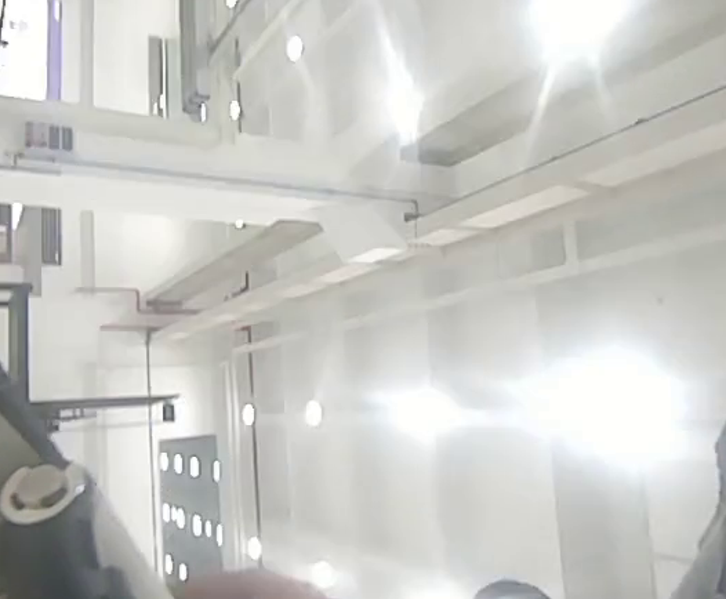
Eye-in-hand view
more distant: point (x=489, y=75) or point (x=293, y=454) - point (x=293, y=454)
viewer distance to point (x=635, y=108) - 6.52 meters
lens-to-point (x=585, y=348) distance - 8.18 meters
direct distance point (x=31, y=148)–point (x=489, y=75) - 4.87 meters
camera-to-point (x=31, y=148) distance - 6.80 meters
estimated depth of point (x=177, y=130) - 7.80 meters
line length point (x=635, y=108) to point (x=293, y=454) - 7.88 meters
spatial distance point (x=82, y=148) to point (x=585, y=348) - 6.23 meters
